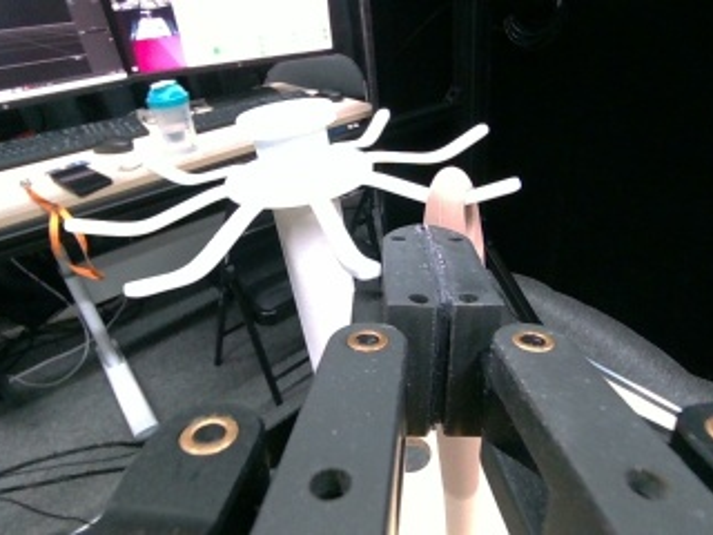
Question: So how far is point column 61, row 134 from the hooks @ column 290, row 168 (feet)?
Answer: roughly 4.9 feet

Question: How far is point column 79, row 99 away from point column 689, row 322 (feet)?
Answer: roughly 5.9 feet

Question: Is point column 665, row 244 nearer the camera than the hooks @ column 290, row 168 is?
Answer: no

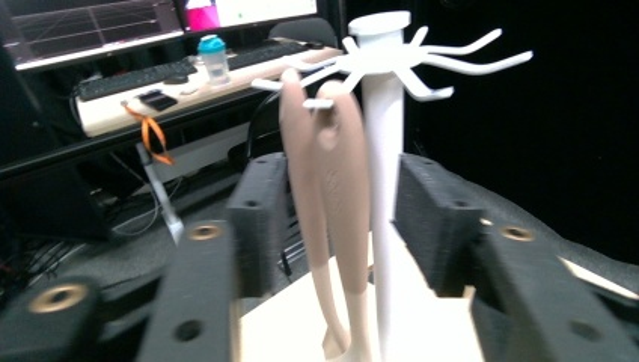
Question: So how far is point column 107, row 101 from the white rack @ column 385, row 151 (feet)?
Answer: roughly 4.2 feet

Question: How far is point column 463, row 89 away from point column 38, row 252 (feet)?
Answer: roughly 7.1 feet

Question: Is the white rack @ column 385, row 151 nearer the camera than point column 38, row 252 is?
Answer: yes

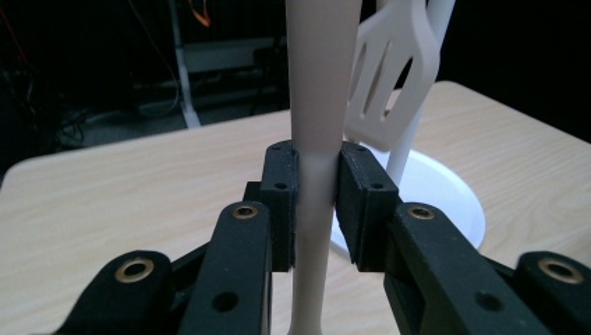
Question: So how far is point column 28, row 74 from the slotted spoon @ column 317, row 105 (feet)?
Answer: roughly 6.4 feet

Question: How far is the white stand @ column 446, row 203 away from point column 587, row 151 (feet)?
Answer: roughly 1.1 feet

Question: Is the white stand @ column 446, row 203 nearer the camera than point column 180, row 279 is?
Answer: no

